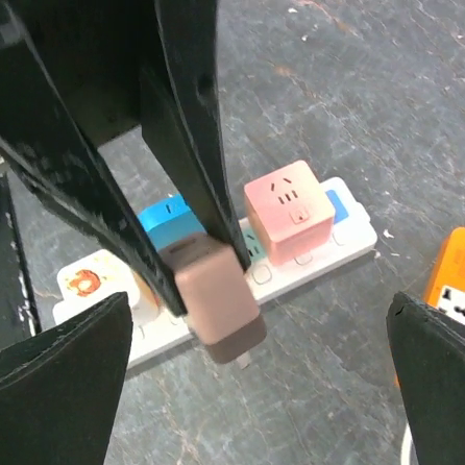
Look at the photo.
Would you agree or disagree with calling it a mistake to say the plug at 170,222 is right of the gripper from the camera's view? Answer: Agree
Swiping on a touchscreen showing this image from the white power strip straight over to the pink cube at 290,206, would the swipe go right or left? Answer: Right
Numbering the items starting from the image's right edge, which gets number 1, the white power strip or the pink cube at 290,206? Answer: The pink cube
On which side of the plug, left or right as the camera sees it, should a brace go so it doesn't tip when the gripper pushes it sideways? Answer: Left
If the photo is cropped starting at the lower edge, would the plug be removed before the white power strip? Answer: No
